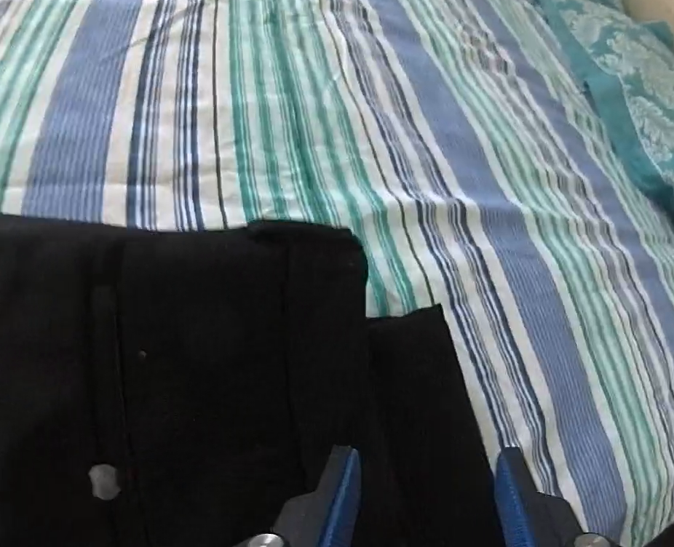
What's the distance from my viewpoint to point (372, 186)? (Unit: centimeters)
33.0cm
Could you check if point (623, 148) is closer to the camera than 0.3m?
No
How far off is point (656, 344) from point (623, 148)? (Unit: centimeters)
32.3cm
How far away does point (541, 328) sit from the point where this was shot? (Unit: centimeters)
31.6cm
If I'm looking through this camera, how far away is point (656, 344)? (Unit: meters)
0.363m
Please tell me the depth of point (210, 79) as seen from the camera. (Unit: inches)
12.8in
